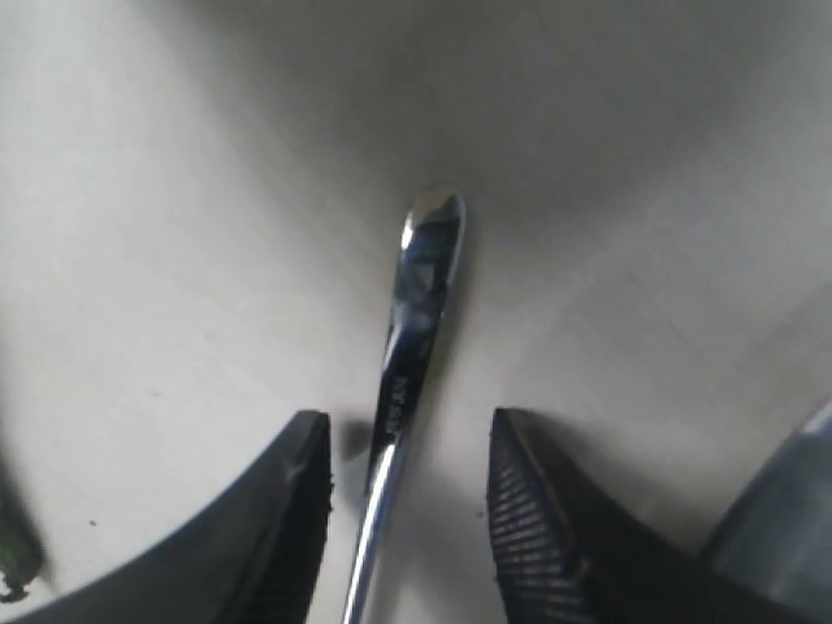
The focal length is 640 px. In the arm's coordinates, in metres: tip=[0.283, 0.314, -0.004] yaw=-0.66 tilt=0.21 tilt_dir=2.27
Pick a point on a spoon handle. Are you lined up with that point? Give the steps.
Spoon handle: at (414, 319)
Going straight down, the gripper lands at: (413, 449)
Gap right in the picture ≈ 0.000 m
Gap up in the picture ≈ 0.026 m
Picture right, in the arm's axes = (cos(yaw), sin(yaw)) = (cos(-0.66), sin(-0.66)) = (0.790, -0.613)
Picture up, in the arm's axes = (-sin(yaw), cos(yaw)) = (0.613, 0.790)
Move = gap right × picture right + gap up × picture up = 0.000 × (0.790, -0.613) + 0.026 × (0.613, 0.790) = (0.016, 0.021) m
Goal = tip + move = (0.283, 0.314) + (0.016, 0.021) = (0.299, 0.335) m
Length of the move = √(0.016² + 0.021²) = 0.026 m
Lined up (within 0.02 m)? 0.026 ≥ 0.02, so no
